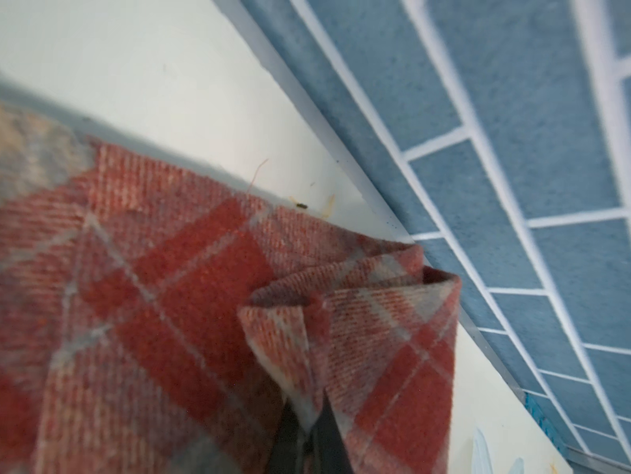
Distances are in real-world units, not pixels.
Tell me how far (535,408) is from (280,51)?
0.403m

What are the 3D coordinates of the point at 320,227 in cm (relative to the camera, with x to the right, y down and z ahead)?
(0.2, -0.3, 11.8)

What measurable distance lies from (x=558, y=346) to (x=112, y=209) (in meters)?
0.293

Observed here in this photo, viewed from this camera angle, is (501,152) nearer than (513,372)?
Yes

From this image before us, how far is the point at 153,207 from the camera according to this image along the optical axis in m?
0.079

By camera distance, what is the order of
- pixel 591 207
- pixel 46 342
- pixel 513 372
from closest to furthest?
pixel 46 342, pixel 591 207, pixel 513 372

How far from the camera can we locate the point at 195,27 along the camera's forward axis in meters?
0.098

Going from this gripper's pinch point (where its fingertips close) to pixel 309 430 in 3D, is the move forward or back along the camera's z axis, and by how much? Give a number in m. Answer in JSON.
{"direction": "back", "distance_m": 0.023}

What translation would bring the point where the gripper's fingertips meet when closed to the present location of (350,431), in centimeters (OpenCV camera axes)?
(1.8, 1.4, 0.6)

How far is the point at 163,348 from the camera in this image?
0.075m

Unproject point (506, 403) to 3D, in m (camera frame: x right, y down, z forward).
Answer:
(0.167, 0.136, 0.235)

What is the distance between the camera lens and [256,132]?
110mm

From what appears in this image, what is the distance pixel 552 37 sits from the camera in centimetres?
9.6

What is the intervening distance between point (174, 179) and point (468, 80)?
0.121 meters

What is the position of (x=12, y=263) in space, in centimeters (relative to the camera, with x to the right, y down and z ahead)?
(-7.1, 0.6, 5.9)

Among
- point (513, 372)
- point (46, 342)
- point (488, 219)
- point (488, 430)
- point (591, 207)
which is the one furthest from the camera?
point (513, 372)

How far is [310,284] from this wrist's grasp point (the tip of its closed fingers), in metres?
0.038

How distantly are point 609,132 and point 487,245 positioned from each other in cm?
7.9

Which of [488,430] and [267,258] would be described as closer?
[267,258]

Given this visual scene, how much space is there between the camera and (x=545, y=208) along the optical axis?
13.9 centimetres

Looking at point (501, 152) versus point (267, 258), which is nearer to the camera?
point (267, 258)

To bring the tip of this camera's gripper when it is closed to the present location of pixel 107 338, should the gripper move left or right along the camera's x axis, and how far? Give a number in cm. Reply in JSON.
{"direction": "left", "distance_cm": 5.0}

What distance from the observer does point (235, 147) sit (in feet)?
0.338

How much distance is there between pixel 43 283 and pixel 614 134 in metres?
0.189

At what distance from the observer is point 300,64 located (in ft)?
0.471

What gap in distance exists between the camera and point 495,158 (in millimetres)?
133
